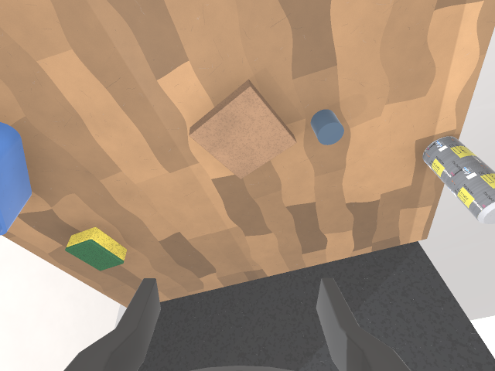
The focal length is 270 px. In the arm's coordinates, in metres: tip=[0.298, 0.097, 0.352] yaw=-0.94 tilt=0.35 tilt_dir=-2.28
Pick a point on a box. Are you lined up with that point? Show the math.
Box: at (243, 131)
Going straight down, the gripper lands at: (221, 65)
Offset right in the picture ≈ 0.023 m
Offset up in the picture ≈ -0.076 m
Picture right, in the arm's axes = (cos(yaw), sin(yaw)) = (cos(-0.94), sin(-0.94)) = (0.590, -0.808)
Picture up, in the arm's axes = (-sin(yaw), cos(yaw)) = (0.808, 0.590)
Move = offset right * picture right + offset up * picture up = 0.023 * (0.590, -0.808) + (-0.076) * (0.808, 0.590) = (-0.048, -0.063) m
New position = tip + move = (0.298, 0.097) + (-0.048, -0.063) = (0.250, 0.034) m
Length of the move = sqrt((-0.048)^2 + (-0.063)^2) = 0.079 m
Lined up (within 0.02 m)? 0.079 >= 0.02, so no
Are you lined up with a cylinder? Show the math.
Cylinder: at (326, 127)
Going straight down, the gripper lands at: (221, 65)
Offset right in the picture ≈ 0.128 m
Offset up in the picture ≈ -0.065 m
Picture right, in the arm's axes = (cos(yaw), sin(yaw)) = (cos(-0.94), sin(-0.94)) = (0.590, -0.808)
Picture up, in the arm's axes = (-sin(yaw), cos(yaw)) = (0.808, 0.590)
Move = offset right * picture right + offset up * picture up = 0.128 * (0.590, -0.808) + (-0.065) * (0.808, 0.590) = (0.023, -0.142) m
New position = tip + move = (0.298, 0.097) + (0.023, -0.142) = (0.321, -0.045) m
Length of the move = sqrt(0.023^2 + (-0.142)^2) = 0.144 m
Lined up (within 0.02 m)? 0.144 >= 0.02, so no
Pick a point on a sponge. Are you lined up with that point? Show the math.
Sponge: at (96, 249)
Going straight down, the gripper lands at: (221, 65)
Offset right in the picture ≈ -0.236 m
Offset up in the picture ≈ -0.299 m
Picture right, in the arm's axes = (cos(yaw), sin(yaw)) = (cos(-0.94), sin(-0.94)) = (0.590, -0.808)
Picture up, in the arm's axes = (-sin(yaw), cos(yaw)) = (0.808, 0.590)
Move = offset right * picture right + offset up * picture up = -0.236 * (0.590, -0.808) + (-0.299) * (0.808, 0.590) = (-0.381, 0.014) m
New position = tip + move = (0.298, 0.097) + (-0.381, 0.014) = (-0.083, 0.111) m
Length of the move = sqrt((-0.381)^2 + 0.014^2) = 0.381 m
Lined up (within 0.02 m)? 0.381 >= 0.02, so no
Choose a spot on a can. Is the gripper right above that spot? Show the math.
Can: at (464, 176)
Going straight down, the gripper lands at: (221, 65)
Offset right in the picture ≈ 0.317 m
Offset up in the picture ≈ -0.120 m
Picture right, in the arm's axes = (cos(yaw), sin(yaw)) = (cos(-0.94), sin(-0.94)) = (0.590, -0.808)
Picture up, in the arm's axes = (-sin(yaw), cos(yaw)) = (0.808, 0.590)
Move = offset right * picture right + offset up * picture up = 0.317 * (0.590, -0.808) + (-0.120) * (0.808, 0.590) = (0.090, -0.327) m
New position = tip + move = (0.298, 0.097) + (0.090, -0.327) = (0.388, -0.230) m
Length of the move = sqrt(0.090^2 + (-0.327)^2) = 0.339 m
Lined up (within 0.02 m)? 0.339 >= 0.02, so no
